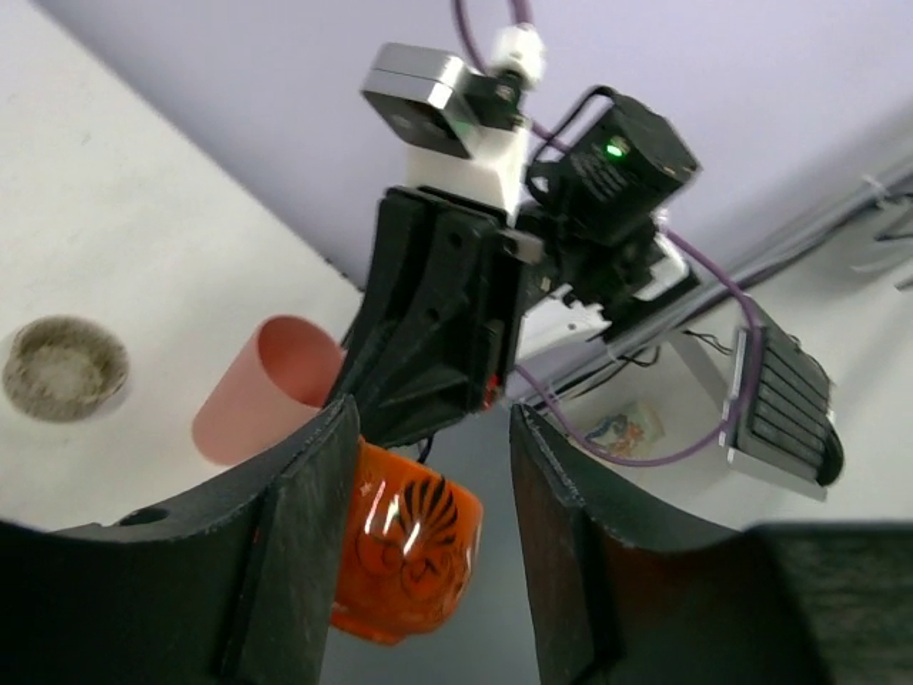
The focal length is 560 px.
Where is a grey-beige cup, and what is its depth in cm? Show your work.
Pixel: (64, 367)
Opposite edges: (49, 422), (83, 319)
Apparent span = sqrt((83 - 49)**2 + (422 - 319)**2) = 108 px
True span ~ 7.8 cm
Depth = focal length * true span / apparent span = 560 * 7.8 / 108 = 40.4 cm
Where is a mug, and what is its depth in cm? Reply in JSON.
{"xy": [407, 550], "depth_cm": 18.3}
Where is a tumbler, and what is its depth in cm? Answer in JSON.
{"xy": [264, 386], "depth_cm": 39.8}
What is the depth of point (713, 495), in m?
0.974
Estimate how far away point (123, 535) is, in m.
0.062
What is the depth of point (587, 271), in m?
0.350
